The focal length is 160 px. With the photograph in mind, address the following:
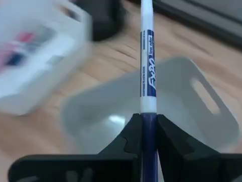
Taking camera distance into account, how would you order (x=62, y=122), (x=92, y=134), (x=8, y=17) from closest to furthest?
1. (x=62, y=122)
2. (x=92, y=134)
3. (x=8, y=17)

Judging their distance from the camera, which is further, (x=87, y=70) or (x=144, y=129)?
(x=87, y=70)

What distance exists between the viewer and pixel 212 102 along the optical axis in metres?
0.240

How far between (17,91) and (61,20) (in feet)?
0.509

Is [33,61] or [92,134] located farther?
[33,61]

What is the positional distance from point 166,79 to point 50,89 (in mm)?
201

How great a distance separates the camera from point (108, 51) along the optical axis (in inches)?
13.31

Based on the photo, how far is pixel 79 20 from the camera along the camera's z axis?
0.954ft

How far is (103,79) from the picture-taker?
310mm

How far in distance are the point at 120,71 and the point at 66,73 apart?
98mm

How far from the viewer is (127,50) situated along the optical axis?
0.340 m

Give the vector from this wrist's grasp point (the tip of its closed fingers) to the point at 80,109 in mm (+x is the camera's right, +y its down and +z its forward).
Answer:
(-73, 5, 120)

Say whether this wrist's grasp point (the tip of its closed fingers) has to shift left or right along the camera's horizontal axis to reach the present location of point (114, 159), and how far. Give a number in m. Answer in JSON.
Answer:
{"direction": "left", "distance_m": 0.020}

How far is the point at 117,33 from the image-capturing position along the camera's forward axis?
35.0cm

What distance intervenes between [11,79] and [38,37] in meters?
0.094

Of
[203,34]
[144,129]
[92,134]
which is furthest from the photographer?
[203,34]

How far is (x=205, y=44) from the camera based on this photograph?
349 mm

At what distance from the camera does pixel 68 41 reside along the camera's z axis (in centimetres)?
34.5

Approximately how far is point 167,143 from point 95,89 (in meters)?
0.153

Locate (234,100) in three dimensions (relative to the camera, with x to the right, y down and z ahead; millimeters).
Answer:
(213, 18, 289)

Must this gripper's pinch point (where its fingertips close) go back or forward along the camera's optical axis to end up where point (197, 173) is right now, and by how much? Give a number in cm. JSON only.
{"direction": "back", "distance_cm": 6.3}

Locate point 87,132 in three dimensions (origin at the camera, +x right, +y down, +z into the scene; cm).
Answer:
(-5.4, 6.6, 26.8)

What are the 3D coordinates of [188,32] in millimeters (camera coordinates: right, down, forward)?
(156, -135, 364)

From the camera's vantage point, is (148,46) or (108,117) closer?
(148,46)

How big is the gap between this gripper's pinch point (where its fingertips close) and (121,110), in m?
0.175

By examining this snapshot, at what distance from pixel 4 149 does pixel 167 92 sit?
27.5cm

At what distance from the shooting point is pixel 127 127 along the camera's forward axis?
85 mm
